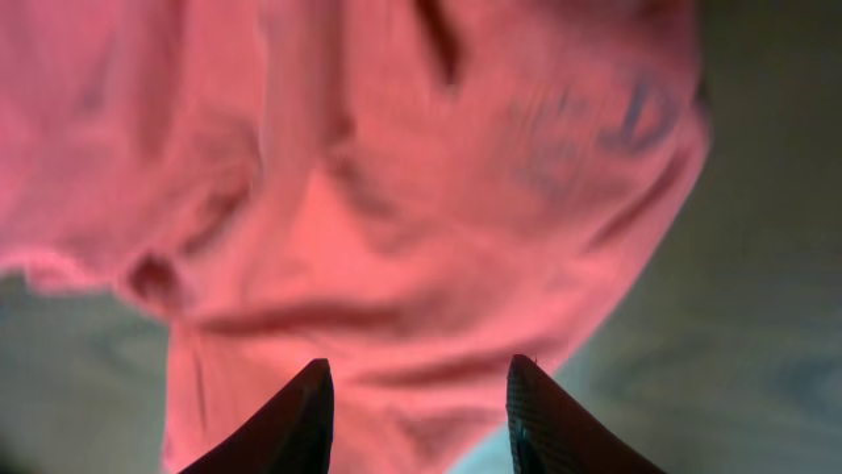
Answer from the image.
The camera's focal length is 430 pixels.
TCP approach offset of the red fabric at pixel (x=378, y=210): 0.136 m
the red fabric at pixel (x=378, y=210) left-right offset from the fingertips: 0.021 m left
